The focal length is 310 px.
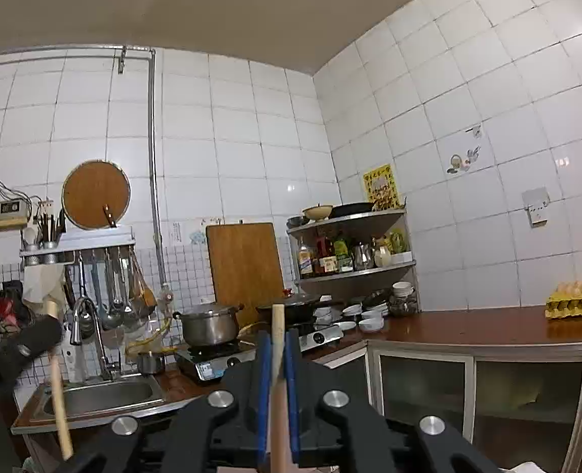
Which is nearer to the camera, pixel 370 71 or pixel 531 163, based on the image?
pixel 531 163

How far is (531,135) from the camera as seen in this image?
3.798 feet

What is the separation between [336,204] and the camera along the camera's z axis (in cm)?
229.3

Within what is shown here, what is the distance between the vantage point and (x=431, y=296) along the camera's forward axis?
173.3 cm

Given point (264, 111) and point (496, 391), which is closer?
point (496, 391)

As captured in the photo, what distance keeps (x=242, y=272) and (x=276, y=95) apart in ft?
4.43

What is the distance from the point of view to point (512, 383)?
33.31 inches

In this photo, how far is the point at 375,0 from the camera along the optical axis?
1.57m

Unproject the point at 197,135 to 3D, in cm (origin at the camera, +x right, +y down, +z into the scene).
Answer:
(-55.7, -61.3, 176.0)

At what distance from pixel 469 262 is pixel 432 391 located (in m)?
0.75

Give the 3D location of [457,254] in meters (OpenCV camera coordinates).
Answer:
(0.939, 0.091, 1.586)

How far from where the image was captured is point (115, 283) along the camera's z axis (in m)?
1.31

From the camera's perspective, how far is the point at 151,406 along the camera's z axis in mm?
836

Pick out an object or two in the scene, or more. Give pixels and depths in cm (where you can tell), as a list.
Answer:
- yellow egg tray (577, 300)
- brown counter (477, 325): 118.9 cm

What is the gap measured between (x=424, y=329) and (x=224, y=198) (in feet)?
4.26

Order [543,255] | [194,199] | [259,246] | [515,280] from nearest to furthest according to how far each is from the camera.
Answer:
[543,255], [515,280], [194,199], [259,246]

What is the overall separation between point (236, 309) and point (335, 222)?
83.5 cm

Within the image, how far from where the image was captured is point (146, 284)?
1.44 m
